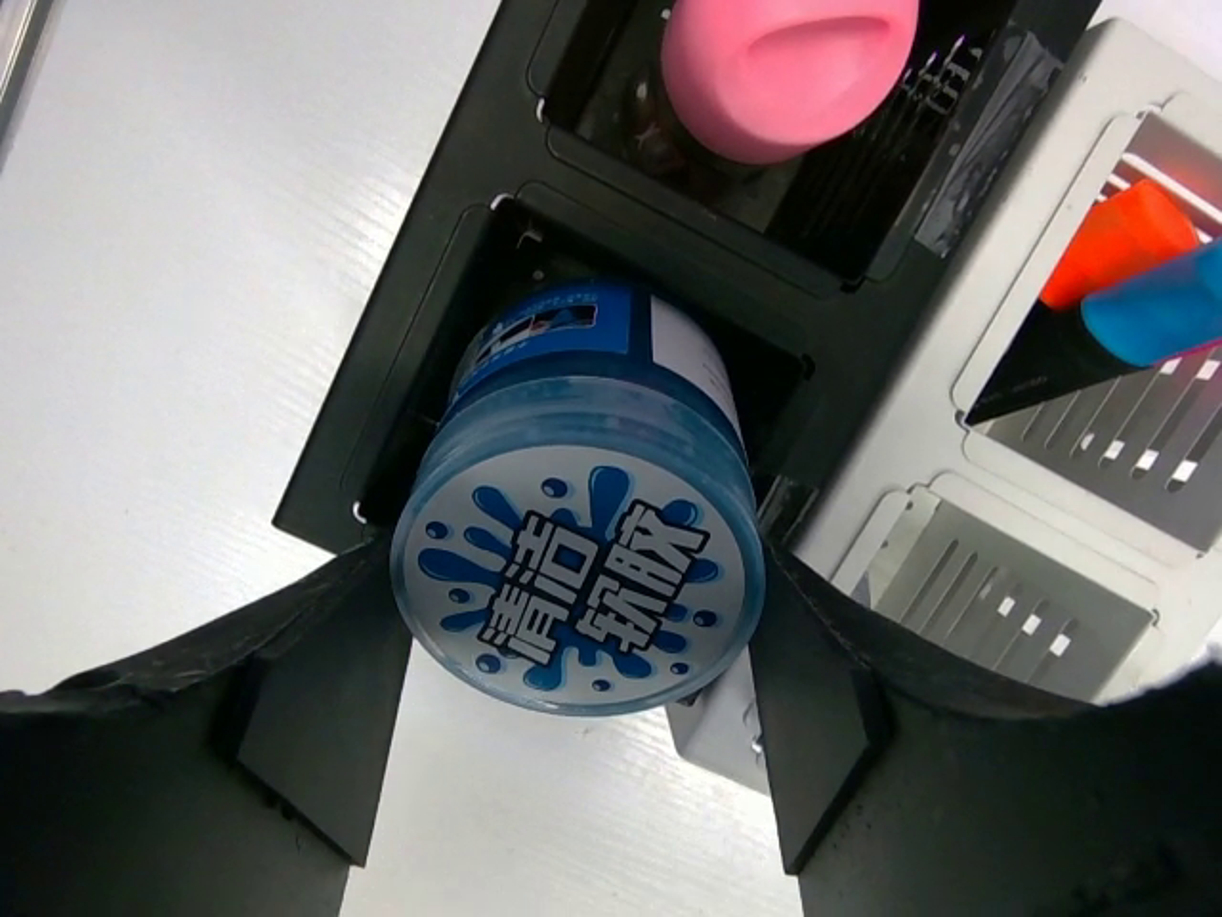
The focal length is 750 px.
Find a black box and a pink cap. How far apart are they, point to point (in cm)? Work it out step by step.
Black box: pixel (411, 325), depth: about 15.5 cm
Pink cap: pixel (783, 65), depth: about 12.5 cm
Difference in the image plane: about 8.0 cm
Depth difference = 15.5 - 12.5 = 3.0 cm
Distance = sqrt(difference in the image plane^2 + depth difference^2) = sqrt(8.0^2 + 3.0^2) = 8.5 cm
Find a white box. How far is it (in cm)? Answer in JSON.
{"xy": [993, 575], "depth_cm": 23.9}
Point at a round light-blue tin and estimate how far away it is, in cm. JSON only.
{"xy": [575, 575], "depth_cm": 11.8}
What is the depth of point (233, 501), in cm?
29.2
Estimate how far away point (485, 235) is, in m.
0.152
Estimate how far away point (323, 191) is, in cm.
26.8
